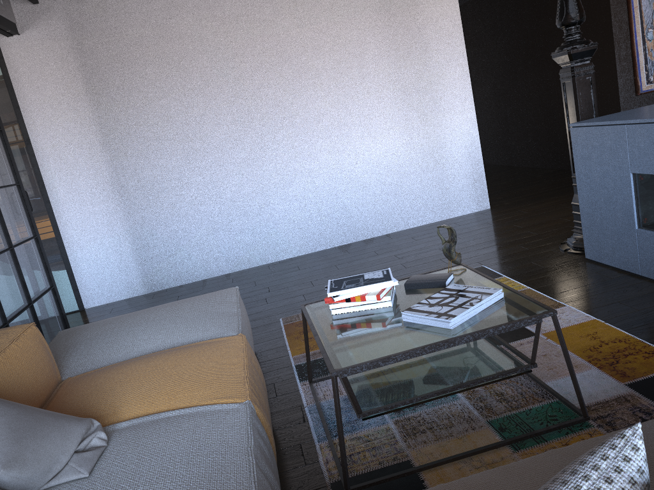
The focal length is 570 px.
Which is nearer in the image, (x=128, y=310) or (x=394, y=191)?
(x=128, y=310)

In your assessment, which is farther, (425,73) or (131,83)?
(425,73)

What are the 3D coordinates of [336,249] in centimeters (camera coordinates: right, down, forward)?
(9, 1, 528)

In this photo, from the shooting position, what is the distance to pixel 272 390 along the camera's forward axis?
2.65 metres

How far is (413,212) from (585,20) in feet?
8.96

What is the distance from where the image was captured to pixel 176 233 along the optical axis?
5132mm

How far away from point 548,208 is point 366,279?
3.35m

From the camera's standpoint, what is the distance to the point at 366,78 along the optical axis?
17.0 feet

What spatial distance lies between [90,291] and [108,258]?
0.34m

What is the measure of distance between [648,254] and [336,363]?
200 cm

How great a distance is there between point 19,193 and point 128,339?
1945 millimetres

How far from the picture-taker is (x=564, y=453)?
1.20 meters

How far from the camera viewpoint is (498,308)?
1951mm

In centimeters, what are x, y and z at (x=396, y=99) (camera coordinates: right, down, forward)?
(64, -138, 525)

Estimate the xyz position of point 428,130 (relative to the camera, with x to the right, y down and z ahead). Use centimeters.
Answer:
(96, -112, 536)

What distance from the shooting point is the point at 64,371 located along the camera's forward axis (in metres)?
2.43

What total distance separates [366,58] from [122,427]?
4.24m

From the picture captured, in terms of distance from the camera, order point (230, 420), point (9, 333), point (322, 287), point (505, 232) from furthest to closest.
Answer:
point (505, 232)
point (322, 287)
point (9, 333)
point (230, 420)

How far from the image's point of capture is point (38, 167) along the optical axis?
4.85 metres

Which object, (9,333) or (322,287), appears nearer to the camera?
(9,333)

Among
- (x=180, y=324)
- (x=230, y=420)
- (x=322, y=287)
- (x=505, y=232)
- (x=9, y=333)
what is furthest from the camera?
(x=505, y=232)

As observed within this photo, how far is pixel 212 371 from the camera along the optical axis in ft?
6.57

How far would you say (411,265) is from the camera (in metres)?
4.22
